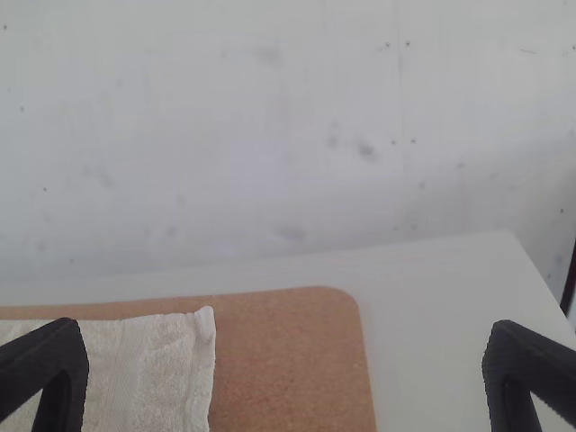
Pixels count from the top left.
What's the camera's distance to the point at x=256, y=60 (cm)? Don't use digits.

fifty-two centimetres

What distance is the point at x=264, y=177 from the camera at (cm)? Don't use digits.

sixty centimetres

From where this photo was taken, how far away is the point at x=558, y=60 (cm)? Don't use digits.

fifty-two centimetres

Distance to the point at x=357, y=150 exceeds distance to the point at x=500, y=269 by how much (cm)? Don't use digits.

seventeen centimetres

How much distance separates the camera from the point at x=250, y=150 (cm)? Don't use digits.

fifty-eight centimetres

